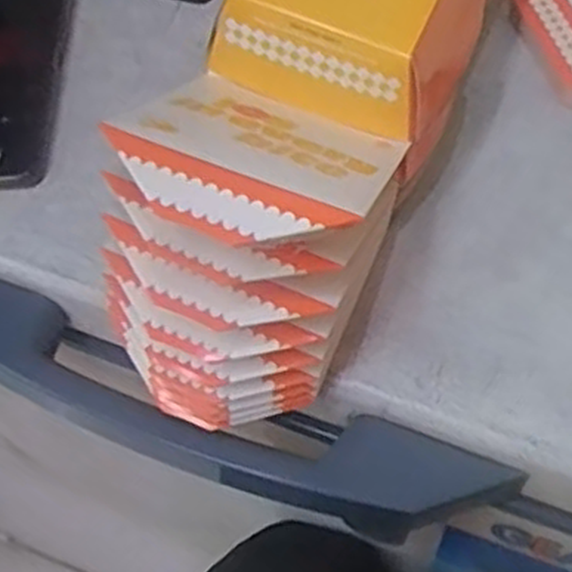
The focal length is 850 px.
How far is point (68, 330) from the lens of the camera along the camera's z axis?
0.486 meters

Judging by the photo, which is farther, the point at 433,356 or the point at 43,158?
the point at 43,158

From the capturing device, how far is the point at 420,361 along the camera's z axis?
423mm

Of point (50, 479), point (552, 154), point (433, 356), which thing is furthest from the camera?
point (50, 479)

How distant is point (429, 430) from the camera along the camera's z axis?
0.414 m

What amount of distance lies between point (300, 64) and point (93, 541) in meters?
0.986

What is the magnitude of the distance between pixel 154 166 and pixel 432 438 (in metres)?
0.197

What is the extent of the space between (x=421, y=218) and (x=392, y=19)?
0.130m

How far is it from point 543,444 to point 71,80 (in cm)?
35.3

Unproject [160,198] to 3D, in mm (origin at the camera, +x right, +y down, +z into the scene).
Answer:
(-44, -31, 309)

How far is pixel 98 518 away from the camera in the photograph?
47.93 inches

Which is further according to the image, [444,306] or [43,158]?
[43,158]

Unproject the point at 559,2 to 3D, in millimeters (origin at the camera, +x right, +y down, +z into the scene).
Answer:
(179, -186, 538)

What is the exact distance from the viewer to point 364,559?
0.538 meters

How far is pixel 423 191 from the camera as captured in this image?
0.482m

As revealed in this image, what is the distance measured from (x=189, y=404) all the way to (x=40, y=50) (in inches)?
10.52

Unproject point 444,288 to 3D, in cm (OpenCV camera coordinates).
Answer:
(8.4, 0.1, 44.5)

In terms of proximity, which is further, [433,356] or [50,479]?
[50,479]

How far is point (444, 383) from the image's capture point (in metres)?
0.418

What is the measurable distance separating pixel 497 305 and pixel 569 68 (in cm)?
17.3

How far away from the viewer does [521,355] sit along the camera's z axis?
42.3cm

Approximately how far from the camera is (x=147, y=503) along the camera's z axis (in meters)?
1.231

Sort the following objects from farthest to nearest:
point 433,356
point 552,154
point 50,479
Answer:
point 50,479 → point 552,154 → point 433,356
